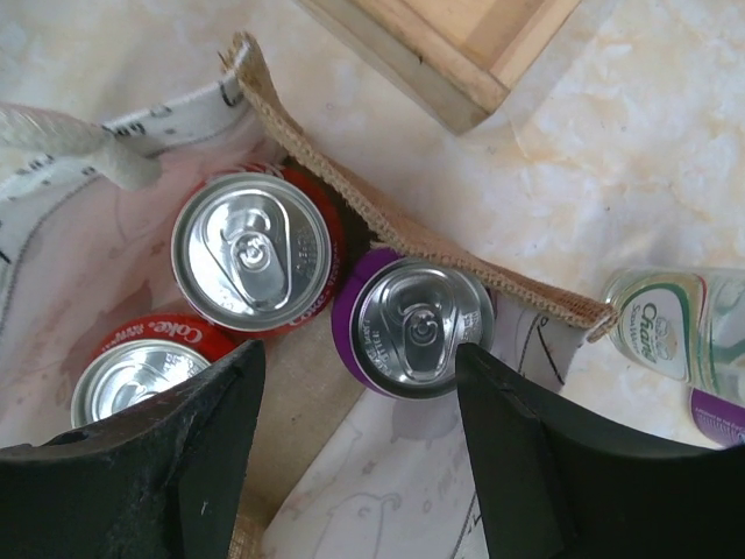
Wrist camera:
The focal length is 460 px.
The approach depth from the fingertips to the purple can located at (717,418) is about 37 mm.
The fingertips would come level with the bag located at (84,256) after a forward move of 29 mm.
To bring the tool in line with the bag located at (84,256), nudge it left.
The lateral correction needed for the purple can located at (717,418) is to the right.
To line up with the green-capped bottle located at (681,325), the gripper must shift right.
